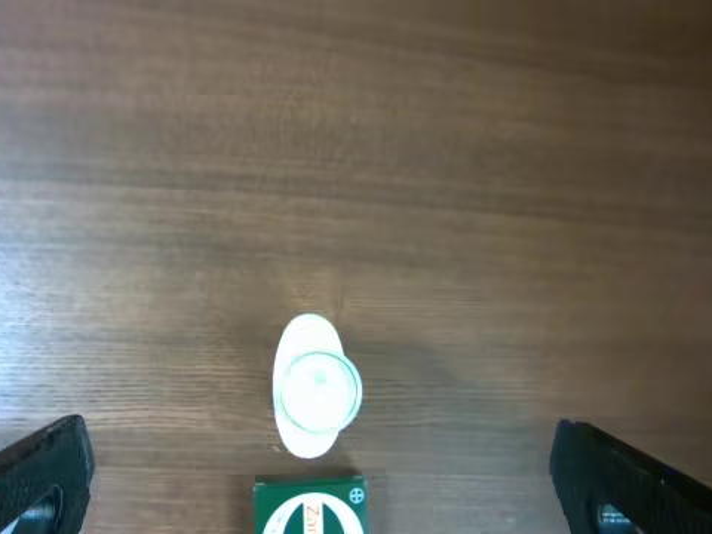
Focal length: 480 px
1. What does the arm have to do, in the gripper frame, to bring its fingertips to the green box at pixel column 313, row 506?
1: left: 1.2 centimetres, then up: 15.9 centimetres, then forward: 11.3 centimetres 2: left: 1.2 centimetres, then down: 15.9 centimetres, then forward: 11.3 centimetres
2
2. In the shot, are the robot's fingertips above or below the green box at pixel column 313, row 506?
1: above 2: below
1
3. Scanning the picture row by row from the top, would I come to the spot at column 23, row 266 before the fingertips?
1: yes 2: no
1
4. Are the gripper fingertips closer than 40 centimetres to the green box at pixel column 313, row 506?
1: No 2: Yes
2
